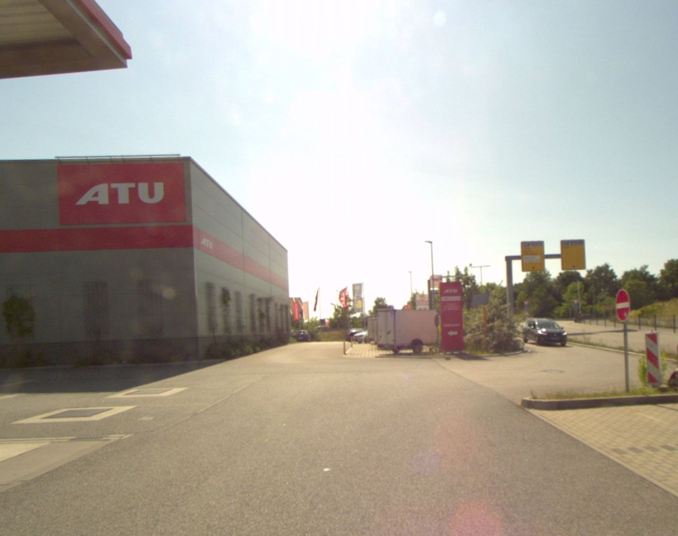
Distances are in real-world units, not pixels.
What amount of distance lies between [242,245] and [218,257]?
515cm

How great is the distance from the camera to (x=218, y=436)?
7542 mm

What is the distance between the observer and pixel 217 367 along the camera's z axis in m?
20.4

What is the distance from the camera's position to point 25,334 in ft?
73.9

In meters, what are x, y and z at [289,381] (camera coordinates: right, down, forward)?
(-1.46, 3.56, 14.57)

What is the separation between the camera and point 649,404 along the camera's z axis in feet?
23.6

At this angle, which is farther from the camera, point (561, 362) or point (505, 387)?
point (561, 362)

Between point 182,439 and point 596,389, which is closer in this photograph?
point 182,439

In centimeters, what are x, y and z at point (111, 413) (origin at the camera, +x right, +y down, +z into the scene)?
(-477, 313, 1034)

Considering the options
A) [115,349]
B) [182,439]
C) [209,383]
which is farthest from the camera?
[115,349]

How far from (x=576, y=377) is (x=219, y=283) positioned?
1821 cm

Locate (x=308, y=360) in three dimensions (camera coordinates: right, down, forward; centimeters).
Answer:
(-134, 446, 2243)

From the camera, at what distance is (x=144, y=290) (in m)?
22.5

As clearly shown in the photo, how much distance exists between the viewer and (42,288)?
22838 millimetres

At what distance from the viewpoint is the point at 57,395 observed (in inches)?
532

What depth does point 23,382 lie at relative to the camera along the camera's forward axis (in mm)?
16948

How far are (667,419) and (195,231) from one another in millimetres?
20394

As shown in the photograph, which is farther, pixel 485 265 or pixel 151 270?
pixel 485 265

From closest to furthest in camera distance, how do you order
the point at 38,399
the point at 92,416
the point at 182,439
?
the point at 182,439 < the point at 92,416 < the point at 38,399

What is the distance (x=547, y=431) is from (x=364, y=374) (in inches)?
380

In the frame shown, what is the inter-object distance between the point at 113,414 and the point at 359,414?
5.17 meters

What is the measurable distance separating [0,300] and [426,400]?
836 inches

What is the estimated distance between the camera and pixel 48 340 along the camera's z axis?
22.5m
